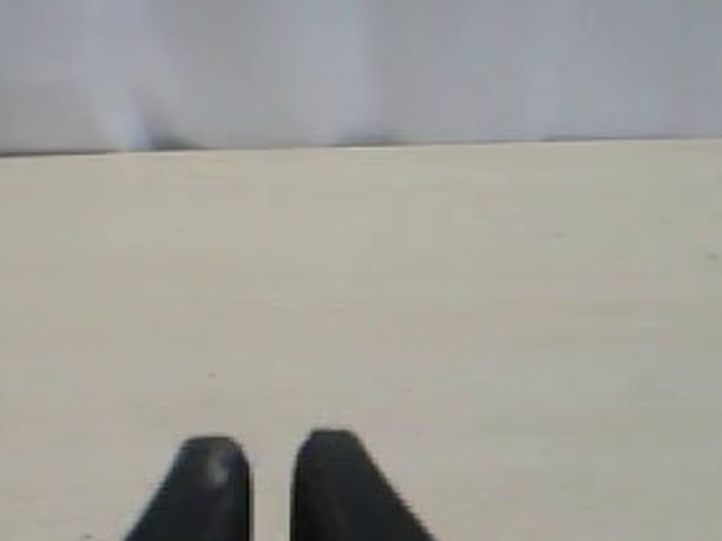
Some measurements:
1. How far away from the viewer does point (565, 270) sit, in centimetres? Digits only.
60.2
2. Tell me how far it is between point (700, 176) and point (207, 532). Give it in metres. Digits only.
0.630
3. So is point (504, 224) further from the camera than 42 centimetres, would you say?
yes
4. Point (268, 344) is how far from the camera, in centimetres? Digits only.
54.1
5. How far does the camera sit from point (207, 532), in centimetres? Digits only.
9.4
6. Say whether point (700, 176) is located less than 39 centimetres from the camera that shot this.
no
